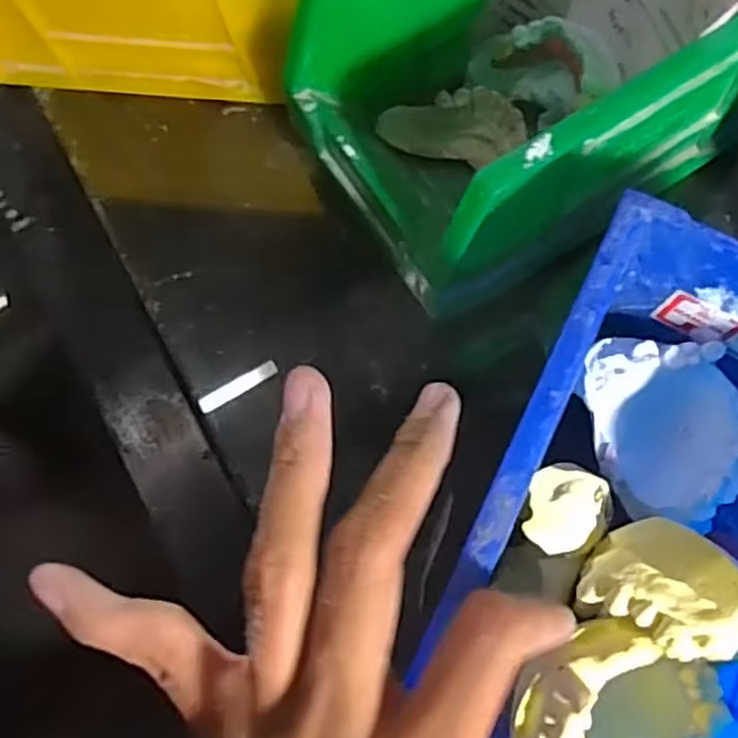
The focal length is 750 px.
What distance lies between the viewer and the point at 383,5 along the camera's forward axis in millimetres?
259

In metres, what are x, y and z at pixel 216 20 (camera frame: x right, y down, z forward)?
(-0.054, -0.128, 0.283)

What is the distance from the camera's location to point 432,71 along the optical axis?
0.300 m

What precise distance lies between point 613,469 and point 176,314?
175 millimetres

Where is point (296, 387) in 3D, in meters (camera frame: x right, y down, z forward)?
(-0.015, 0.004, 0.175)

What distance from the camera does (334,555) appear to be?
16.5cm

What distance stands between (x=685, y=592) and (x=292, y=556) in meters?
0.102

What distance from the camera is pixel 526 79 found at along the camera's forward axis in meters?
0.288

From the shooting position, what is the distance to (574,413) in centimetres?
23.8

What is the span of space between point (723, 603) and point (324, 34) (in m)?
0.214

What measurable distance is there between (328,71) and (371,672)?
0.205m

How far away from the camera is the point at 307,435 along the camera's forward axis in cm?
17.2

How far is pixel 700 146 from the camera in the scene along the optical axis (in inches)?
11.42

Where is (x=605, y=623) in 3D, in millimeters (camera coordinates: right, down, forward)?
(66, 71, 202)

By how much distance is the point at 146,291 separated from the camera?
1.003ft

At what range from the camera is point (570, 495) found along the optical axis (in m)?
0.207
